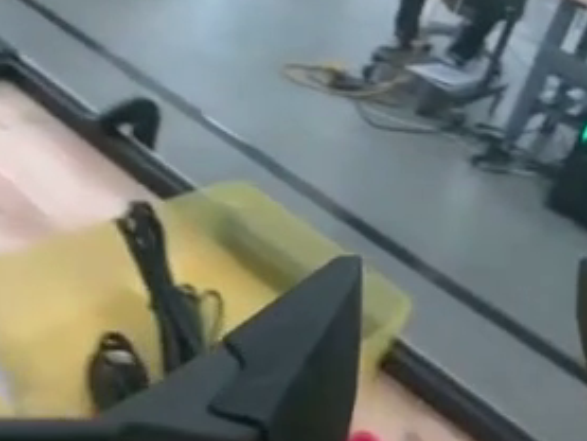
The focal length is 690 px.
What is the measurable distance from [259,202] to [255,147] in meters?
2.047

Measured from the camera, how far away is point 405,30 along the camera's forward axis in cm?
348.5

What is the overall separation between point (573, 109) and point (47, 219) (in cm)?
276.2

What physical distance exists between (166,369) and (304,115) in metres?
2.542

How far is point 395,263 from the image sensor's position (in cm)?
220.9

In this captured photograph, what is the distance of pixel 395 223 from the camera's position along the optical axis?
2.417 m

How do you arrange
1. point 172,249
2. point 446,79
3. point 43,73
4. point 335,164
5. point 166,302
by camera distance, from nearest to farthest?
point 166,302 < point 172,249 < point 43,73 < point 335,164 < point 446,79

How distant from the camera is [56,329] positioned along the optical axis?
1.614 ft

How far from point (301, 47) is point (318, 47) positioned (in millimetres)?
110

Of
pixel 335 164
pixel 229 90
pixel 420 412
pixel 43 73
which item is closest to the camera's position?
pixel 420 412

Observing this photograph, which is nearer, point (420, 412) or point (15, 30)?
point (420, 412)

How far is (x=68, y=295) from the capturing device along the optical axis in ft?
1.624

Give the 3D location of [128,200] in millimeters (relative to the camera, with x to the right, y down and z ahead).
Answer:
(-141, -19, 634)

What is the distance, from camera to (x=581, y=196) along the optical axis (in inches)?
106.26

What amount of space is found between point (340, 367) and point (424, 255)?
2.261m

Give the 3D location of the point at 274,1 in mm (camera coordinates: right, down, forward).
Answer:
(-105, -1288, 4017)

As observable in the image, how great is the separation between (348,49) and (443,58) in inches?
21.12

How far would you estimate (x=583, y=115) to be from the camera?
8.714 ft

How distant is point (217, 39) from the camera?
335.4 cm

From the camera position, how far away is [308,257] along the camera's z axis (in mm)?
548

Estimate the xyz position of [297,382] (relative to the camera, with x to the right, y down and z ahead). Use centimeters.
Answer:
(0.1, 1.6, 7.0)

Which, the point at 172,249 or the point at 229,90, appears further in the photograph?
the point at 229,90

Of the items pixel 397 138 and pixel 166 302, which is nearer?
pixel 166 302
